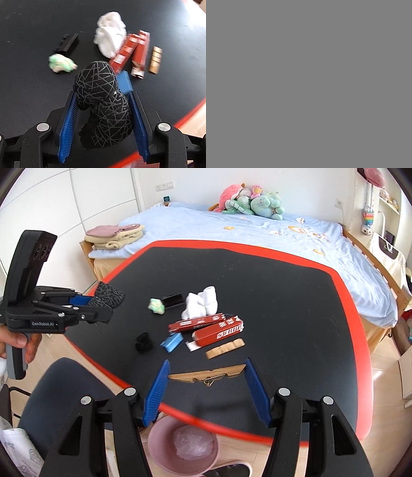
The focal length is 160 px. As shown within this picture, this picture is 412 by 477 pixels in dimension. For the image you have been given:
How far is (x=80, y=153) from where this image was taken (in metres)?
0.186

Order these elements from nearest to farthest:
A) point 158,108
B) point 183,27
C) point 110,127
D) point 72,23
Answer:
point 110,127
point 158,108
point 72,23
point 183,27

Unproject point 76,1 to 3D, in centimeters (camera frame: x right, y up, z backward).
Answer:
(-5.6, 16.9, -30.2)

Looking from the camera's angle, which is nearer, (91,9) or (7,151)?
(7,151)

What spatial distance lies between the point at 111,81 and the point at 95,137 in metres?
0.039

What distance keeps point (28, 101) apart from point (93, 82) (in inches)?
5.38

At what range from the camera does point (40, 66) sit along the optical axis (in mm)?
224

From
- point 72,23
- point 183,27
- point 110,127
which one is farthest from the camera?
point 183,27

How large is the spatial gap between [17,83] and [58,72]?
0.205 feet

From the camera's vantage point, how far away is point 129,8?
32.5 cm

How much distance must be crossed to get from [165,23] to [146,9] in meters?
0.053

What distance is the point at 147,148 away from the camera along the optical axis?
0.240ft

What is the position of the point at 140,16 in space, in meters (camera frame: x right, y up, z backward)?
(0.081, 0.142, -0.319)

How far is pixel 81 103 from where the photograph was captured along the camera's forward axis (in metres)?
0.113

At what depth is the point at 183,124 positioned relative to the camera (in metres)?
0.230

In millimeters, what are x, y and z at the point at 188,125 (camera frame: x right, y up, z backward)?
(443, -234, -747)

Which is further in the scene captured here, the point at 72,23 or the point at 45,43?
the point at 72,23

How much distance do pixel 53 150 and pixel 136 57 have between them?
20.5 centimetres

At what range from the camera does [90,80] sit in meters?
0.104

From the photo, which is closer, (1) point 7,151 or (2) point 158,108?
(1) point 7,151

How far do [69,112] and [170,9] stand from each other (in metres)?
0.382

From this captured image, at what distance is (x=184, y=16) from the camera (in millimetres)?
360

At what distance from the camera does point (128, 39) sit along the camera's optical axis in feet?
0.855
